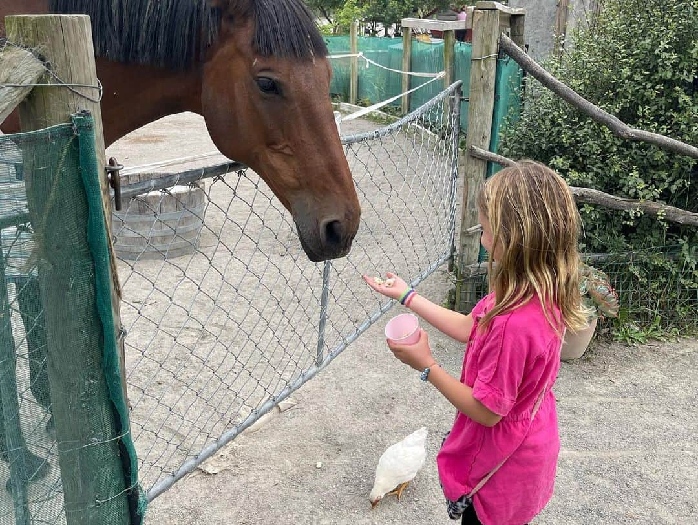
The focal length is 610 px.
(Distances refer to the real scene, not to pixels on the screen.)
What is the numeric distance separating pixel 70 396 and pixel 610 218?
368cm

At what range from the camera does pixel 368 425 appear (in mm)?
3166

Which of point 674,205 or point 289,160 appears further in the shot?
point 674,205

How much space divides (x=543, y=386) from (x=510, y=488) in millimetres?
316

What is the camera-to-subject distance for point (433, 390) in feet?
11.3

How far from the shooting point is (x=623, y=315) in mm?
4109

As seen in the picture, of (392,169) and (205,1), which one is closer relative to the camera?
(205,1)

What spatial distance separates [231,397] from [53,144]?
2424 millimetres

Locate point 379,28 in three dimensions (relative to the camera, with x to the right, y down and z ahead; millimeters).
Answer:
(1134, -8652, 22469)

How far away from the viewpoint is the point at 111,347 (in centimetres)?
135

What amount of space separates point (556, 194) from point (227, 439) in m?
1.72

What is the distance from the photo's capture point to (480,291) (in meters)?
4.23

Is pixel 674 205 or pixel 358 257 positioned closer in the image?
pixel 674 205

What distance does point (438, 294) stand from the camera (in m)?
4.70

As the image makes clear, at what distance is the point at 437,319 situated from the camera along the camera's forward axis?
198 centimetres

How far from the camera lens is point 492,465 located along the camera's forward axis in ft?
5.46

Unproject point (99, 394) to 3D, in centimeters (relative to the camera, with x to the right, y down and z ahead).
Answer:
(-56, 30, 137)

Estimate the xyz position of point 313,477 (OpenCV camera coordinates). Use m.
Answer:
(-0.16, 0.98, 2.79)

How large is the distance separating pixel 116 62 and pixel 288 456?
188cm

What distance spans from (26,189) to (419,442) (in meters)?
1.91

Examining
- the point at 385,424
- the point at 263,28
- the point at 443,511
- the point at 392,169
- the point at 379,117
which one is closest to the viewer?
the point at 263,28

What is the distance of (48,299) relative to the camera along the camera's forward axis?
49.1 inches

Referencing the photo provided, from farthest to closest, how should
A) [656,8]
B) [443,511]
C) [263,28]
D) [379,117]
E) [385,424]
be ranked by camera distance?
[379,117] → [656,8] → [385,424] → [443,511] → [263,28]
